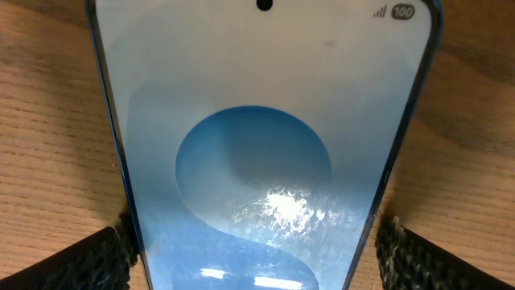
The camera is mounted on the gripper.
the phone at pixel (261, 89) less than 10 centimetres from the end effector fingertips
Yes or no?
Yes.

